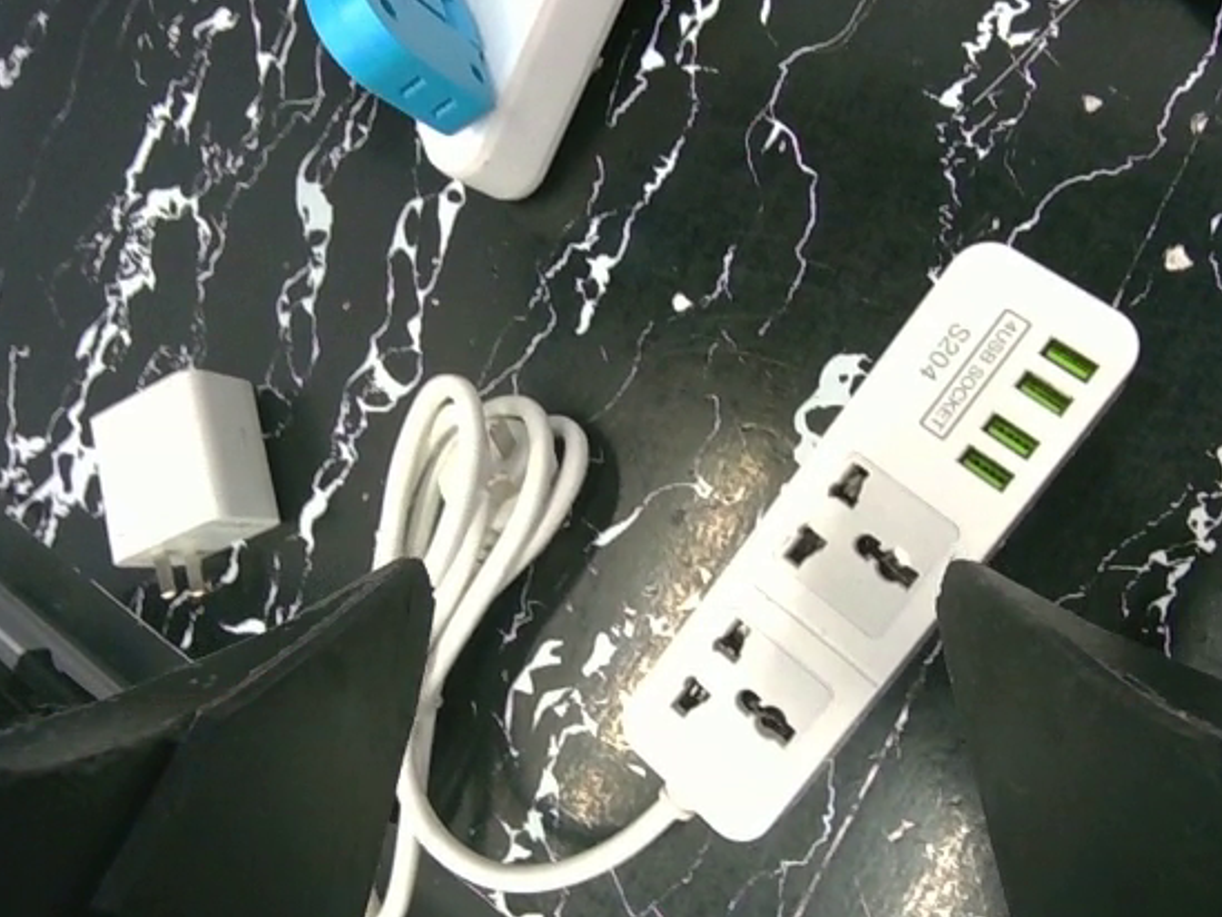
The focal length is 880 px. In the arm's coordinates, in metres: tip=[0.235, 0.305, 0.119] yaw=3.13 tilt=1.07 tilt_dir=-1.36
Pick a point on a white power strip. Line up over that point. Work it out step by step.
White power strip: pixel (1009, 359)
Going straight down, the gripper lands at: (798, 587)
Error right in the picture ≈ 0.052 m
Error up in the picture ≈ 0.053 m
Picture right, in the arm's axes = (cos(yaw), sin(yaw)) = (cos(3.13), sin(3.13)) = (-1.000, 0.012)
Picture up, in the arm's axes = (-sin(yaw), cos(yaw)) = (-0.012, -1.000)
Move = error right · picture right + error up · picture up = 0.052 · (-1.000, 0.012) + 0.053 · (-0.012, -1.000) = (-0.053, -0.052) m
Target = tip + move = (0.235, 0.305) + (-0.053, -0.052) = (0.182, 0.253) m
Distance to move = √((-0.053)² + (-0.052)²) = 0.074 m
Lined up before moving (within 0.02 m)? 0.074 ≥ 0.02, so no
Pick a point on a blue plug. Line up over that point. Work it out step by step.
Blue plug: pixel (390, 18)
Going straight down, the gripper lands at: (798, 587)
Error right in the picture ≈ -0.080 m
Error up in the picture ≈ 0.136 m
Picture right, in the arm's axes = (cos(yaw), sin(yaw)) = (cos(3.13), sin(3.13)) = (-1.000, 0.012)
Picture up, in the arm's axes = (-sin(yaw), cos(yaw)) = (-0.012, -1.000)
Move = error right · picture right + error up · picture up = -0.080 · (-1.000, 0.012) + 0.136 · (-0.012, -1.000) = (0.078, -0.137) m
Target = tip + move = (0.235, 0.305) + (0.078, -0.137) = (0.313, 0.168) m
Distance to move = √(0.078² + (-0.137)²) = 0.158 m
Lined up before moving (within 0.02 m)? 0.158 ≥ 0.02, so no
